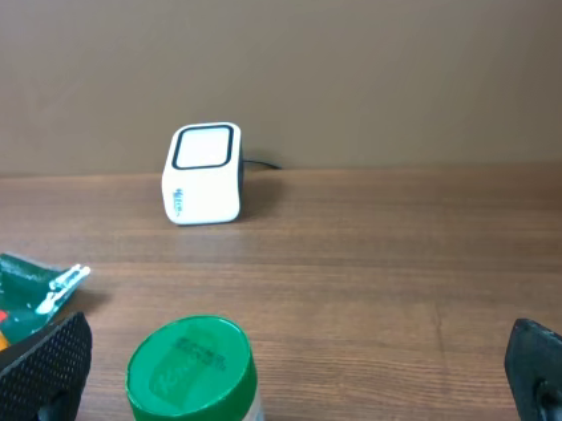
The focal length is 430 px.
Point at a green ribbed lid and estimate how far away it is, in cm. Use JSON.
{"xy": [191, 380], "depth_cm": 21.3}
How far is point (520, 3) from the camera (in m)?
0.52
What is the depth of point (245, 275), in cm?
42.0
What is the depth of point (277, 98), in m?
0.60
